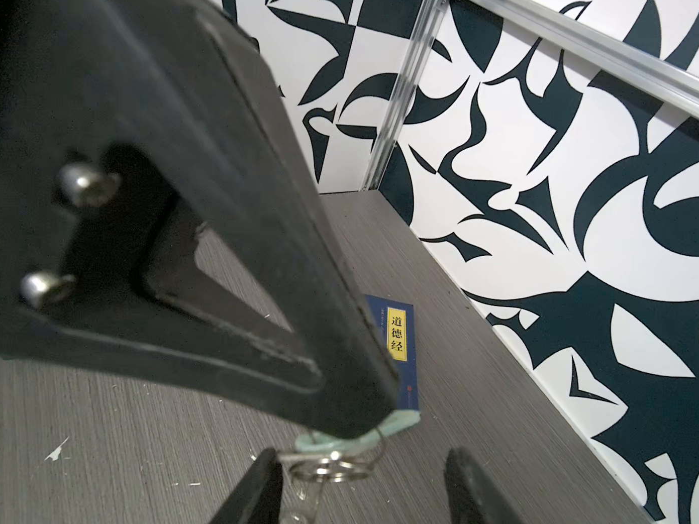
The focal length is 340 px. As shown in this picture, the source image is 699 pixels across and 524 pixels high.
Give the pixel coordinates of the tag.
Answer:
(399,419)

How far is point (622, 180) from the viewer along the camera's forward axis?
445 millimetres

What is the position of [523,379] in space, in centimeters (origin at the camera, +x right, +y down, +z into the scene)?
(29.6, 18.6, 55.0)

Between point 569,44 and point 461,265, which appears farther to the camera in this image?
point 461,265

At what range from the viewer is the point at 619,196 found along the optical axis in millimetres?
452

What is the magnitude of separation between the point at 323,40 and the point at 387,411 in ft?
2.160

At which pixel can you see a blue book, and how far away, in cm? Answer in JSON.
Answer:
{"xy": [397, 331], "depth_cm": 51.9}

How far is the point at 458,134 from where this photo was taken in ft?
2.142

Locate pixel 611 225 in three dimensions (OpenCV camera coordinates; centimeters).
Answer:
(37.7, -4.8, 46.4)

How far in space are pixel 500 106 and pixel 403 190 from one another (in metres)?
0.274

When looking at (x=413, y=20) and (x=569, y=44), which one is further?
(x=413, y=20)

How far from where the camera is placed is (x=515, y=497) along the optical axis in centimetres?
41.2

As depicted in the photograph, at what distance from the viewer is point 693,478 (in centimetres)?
42.1

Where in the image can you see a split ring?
(329, 469)

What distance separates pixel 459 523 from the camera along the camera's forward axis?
0.085 m

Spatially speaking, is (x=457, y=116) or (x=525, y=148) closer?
(x=525, y=148)

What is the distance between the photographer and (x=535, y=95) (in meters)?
0.522

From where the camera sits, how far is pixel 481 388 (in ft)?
1.679

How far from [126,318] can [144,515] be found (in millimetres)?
349

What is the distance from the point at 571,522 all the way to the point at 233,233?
0.564 metres
